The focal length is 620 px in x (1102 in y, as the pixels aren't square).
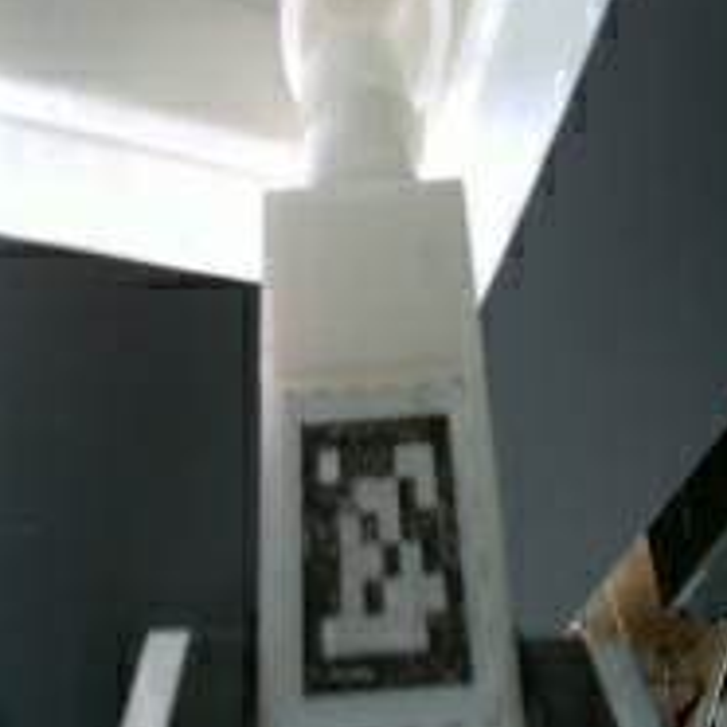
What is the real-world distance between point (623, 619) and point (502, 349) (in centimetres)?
173.0

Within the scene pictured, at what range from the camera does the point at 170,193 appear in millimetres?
136

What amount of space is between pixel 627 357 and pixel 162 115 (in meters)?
0.177

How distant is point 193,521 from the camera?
0.262 m

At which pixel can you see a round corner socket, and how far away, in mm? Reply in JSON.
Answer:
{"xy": [369, 1], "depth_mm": 132}

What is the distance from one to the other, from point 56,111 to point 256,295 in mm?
80

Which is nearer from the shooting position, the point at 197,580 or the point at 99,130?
the point at 99,130

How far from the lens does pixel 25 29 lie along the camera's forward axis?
0.123 meters

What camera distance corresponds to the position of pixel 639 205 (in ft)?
0.636

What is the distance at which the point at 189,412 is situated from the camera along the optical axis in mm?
224

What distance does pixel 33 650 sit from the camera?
0.309 metres

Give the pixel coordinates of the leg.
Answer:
[377, 424]

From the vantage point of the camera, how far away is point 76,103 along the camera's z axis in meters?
0.123

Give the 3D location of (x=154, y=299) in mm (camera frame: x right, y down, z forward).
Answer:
(-66, -11, 193)

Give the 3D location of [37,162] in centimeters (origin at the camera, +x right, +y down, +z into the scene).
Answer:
(-6.9, -2.4, 12.8)

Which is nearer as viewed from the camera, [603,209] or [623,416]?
[603,209]

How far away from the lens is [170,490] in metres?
0.248

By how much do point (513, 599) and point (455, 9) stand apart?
0.779 ft

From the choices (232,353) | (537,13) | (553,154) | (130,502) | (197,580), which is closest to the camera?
(537,13)
